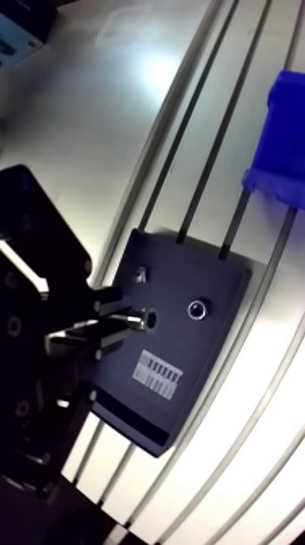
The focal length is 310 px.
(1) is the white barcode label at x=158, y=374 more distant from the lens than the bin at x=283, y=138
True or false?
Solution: true
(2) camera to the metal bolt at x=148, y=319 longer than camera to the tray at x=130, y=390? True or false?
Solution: false
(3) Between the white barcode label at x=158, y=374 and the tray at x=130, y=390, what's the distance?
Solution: 1.7 inches
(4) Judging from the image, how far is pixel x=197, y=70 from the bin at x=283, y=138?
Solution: 6.2 inches
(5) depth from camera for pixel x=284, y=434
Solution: 9.6 inches
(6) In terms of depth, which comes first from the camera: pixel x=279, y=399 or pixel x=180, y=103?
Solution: pixel x=279, y=399
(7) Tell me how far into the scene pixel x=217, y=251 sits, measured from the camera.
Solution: 11.9 inches
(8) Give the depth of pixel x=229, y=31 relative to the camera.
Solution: 12.5 inches
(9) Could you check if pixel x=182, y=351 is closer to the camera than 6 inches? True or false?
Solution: false
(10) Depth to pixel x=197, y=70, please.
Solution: 13.3 inches
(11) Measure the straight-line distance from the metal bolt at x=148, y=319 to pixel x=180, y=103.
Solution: 11.3 inches
